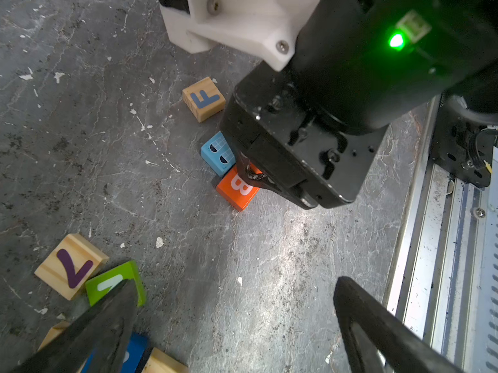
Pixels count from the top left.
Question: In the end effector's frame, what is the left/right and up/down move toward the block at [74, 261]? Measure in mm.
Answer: Left by 110 mm, down by 30 mm.

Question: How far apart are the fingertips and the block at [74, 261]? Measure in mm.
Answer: 122 mm.

